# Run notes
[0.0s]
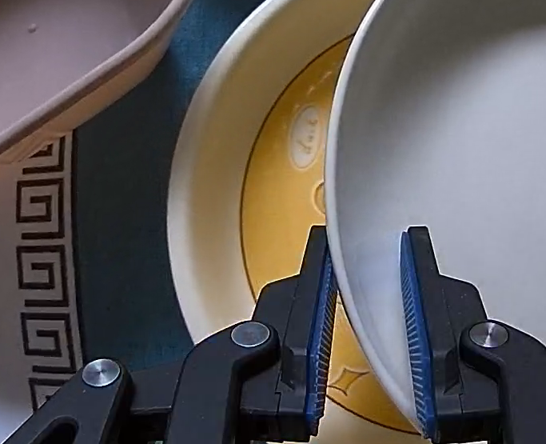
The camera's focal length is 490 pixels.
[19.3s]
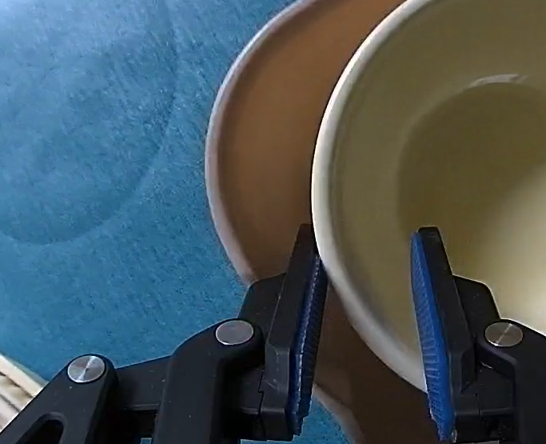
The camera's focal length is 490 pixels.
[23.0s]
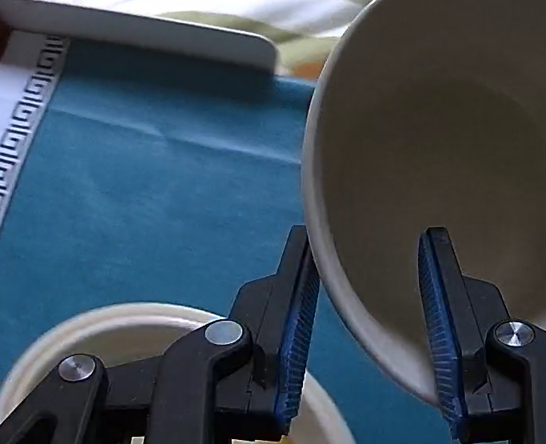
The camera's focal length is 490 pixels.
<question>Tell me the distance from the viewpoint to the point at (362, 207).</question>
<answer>roughly 128 mm</answer>
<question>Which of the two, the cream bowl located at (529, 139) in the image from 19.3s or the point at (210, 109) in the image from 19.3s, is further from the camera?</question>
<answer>the point at (210, 109) in the image from 19.3s</answer>
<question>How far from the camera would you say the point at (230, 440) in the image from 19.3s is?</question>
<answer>roughly 67 mm</answer>
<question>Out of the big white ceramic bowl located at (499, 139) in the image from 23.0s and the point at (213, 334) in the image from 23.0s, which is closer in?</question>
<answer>the point at (213, 334) in the image from 23.0s</answer>
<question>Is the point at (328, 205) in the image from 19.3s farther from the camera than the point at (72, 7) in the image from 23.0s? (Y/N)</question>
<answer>N</answer>
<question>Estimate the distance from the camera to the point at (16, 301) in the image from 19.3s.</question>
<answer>roughly 196 mm</answer>
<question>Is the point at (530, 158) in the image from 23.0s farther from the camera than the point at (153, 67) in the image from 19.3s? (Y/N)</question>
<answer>N</answer>
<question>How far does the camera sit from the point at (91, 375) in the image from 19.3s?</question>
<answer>roughly 75 mm</answer>
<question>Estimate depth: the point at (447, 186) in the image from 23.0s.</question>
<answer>roughly 136 mm</answer>
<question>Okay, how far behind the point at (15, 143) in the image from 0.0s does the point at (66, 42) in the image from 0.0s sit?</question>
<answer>roughly 59 mm</answer>
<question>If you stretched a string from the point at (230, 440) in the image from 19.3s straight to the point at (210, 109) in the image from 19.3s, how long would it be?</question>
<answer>roughly 136 mm</answer>
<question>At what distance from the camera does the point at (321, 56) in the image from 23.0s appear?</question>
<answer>roughly 556 mm</answer>
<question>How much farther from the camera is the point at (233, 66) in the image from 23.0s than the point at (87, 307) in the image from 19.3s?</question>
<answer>150 mm</answer>
